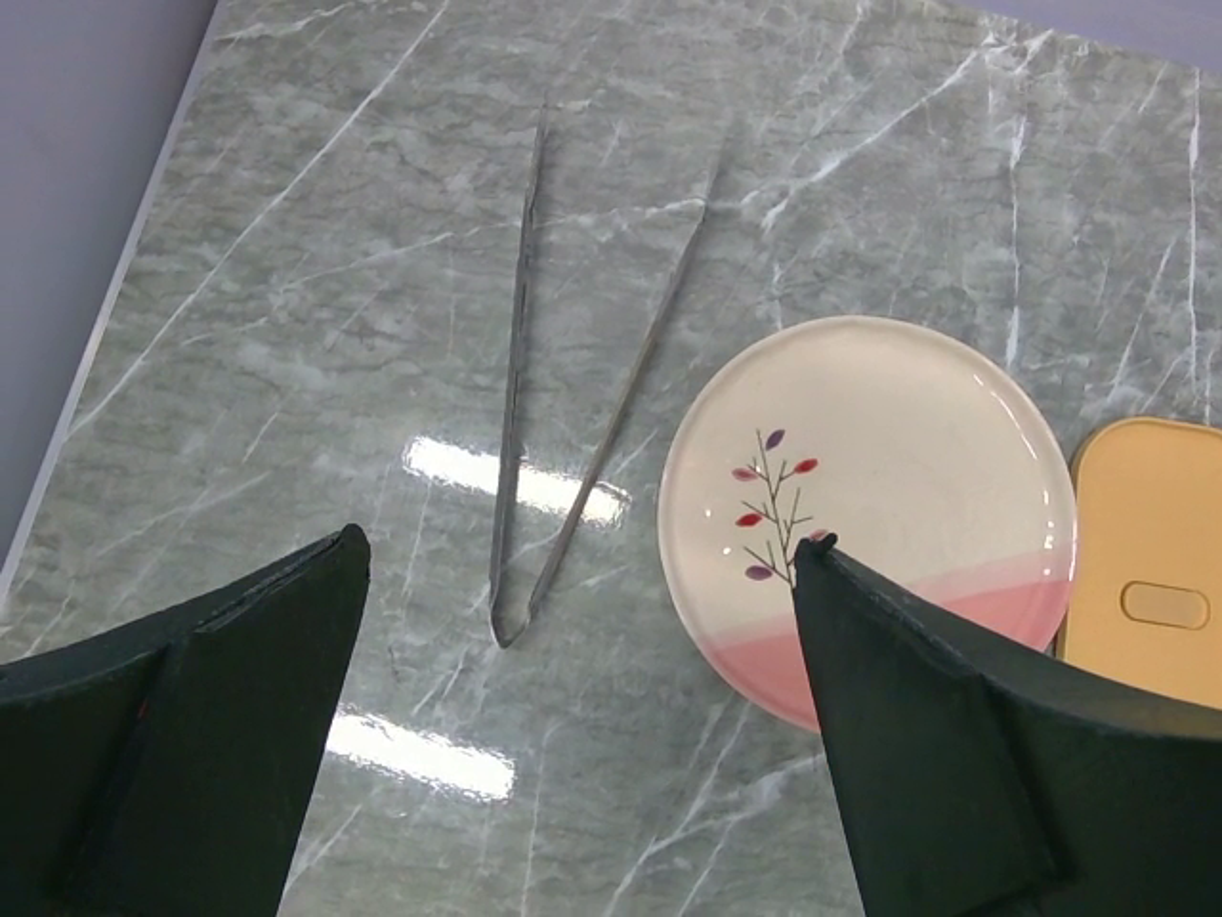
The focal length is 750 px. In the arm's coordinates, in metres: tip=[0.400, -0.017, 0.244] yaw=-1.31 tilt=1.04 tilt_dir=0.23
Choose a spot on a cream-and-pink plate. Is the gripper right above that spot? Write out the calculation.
Cream-and-pink plate: at (875, 430)
Spot straight below the gripper: (575, 571)
Gap right in the image: about 0.151 m
Gap up in the image: about 0.074 m
Image right, in the arm's axes = (cos(yaw), sin(yaw)) = (cos(-1.31), sin(-1.31)) = (0.258, -0.966)
Image up, in the arm's axes = (-sin(yaw), cos(yaw)) = (0.966, 0.258)
Move = gap right * image right + gap up * image up = 0.151 * (0.258, -0.966) + 0.074 * (0.966, 0.258) = (0.110, -0.127) m
New position = tip + move = (0.400, -0.017) + (0.110, -0.127) = (0.510, -0.144) m
Length of the move = sqrt(0.110^2 + (-0.127)^2) = 0.168 m
Lined up (within 0.02 m)? 0.168 >= 0.02, so no
